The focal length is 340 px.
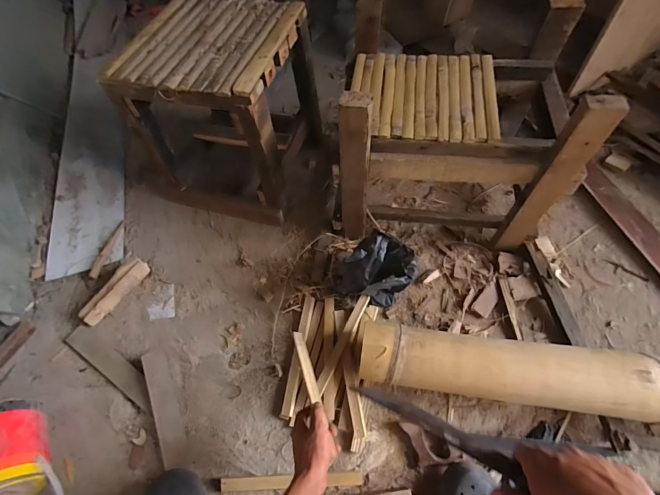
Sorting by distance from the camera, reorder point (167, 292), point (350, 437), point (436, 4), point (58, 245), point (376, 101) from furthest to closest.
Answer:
1. point (436, 4)
2. point (58, 245)
3. point (167, 292)
4. point (376, 101)
5. point (350, 437)

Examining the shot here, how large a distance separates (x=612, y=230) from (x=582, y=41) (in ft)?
2.52

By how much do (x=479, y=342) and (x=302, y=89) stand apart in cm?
81.3

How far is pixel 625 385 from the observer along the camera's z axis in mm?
582

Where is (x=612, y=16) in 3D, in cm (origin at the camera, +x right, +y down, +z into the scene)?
(77.8, -63.3, 98.8)

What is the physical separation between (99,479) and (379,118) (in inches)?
36.48

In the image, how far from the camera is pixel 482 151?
683mm

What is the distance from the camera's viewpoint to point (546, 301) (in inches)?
31.16

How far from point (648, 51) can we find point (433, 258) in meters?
1.08

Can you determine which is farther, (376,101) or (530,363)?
(376,101)

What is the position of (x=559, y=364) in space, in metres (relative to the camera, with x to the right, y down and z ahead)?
(0.408, 0.210, 0.601)

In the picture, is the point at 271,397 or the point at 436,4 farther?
the point at 436,4

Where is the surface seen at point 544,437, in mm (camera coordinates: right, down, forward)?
(438, 390, 681)

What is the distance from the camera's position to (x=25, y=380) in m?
0.78

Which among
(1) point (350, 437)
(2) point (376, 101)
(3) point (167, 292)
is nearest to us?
(1) point (350, 437)

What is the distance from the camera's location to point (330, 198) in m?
0.99

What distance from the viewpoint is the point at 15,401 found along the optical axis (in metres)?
0.64

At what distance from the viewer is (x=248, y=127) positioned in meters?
0.74

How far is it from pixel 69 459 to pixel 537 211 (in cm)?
111.7

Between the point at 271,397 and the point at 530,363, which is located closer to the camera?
the point at 530,363

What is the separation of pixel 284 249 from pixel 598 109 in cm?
70.3

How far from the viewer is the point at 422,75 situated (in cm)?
78.6

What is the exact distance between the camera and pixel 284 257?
923 mm
